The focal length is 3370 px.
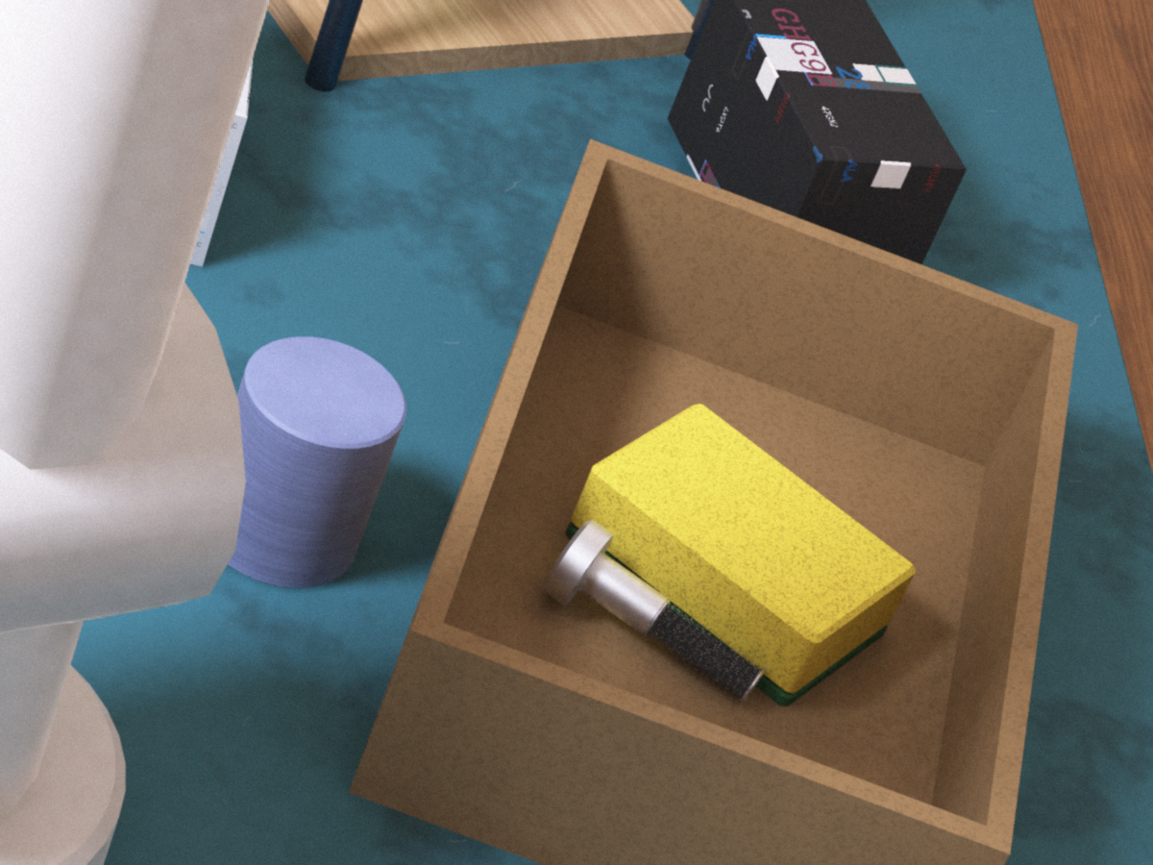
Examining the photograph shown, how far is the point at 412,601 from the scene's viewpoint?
3.846 ft

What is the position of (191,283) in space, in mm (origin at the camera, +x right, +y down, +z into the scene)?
(-145, -56, 1268)

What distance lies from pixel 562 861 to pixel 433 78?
0.44m

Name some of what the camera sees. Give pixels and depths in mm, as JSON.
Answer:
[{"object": "box", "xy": [817, 121], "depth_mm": 1346}, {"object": "sponge", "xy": [745, 550], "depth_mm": 1188}]

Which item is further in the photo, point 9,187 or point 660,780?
point 660,780

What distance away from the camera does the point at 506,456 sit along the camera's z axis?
1.24 metres

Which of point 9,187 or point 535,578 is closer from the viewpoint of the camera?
point 9,187

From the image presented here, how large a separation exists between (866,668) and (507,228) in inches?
10.09

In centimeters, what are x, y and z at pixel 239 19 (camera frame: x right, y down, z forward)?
(-8.2, -10.0, 81.9)

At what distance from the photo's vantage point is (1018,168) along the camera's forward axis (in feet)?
4.96

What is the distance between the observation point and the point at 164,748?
108.3 centimetres

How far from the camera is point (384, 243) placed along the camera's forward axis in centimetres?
132.4

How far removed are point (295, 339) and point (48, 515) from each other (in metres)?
0.27

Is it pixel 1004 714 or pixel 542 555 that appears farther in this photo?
pixel 542 555

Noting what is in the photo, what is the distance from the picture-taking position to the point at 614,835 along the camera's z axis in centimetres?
108.2

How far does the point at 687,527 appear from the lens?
3.897 ft

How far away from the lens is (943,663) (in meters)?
1.23

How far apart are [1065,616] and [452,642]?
32.0 cm
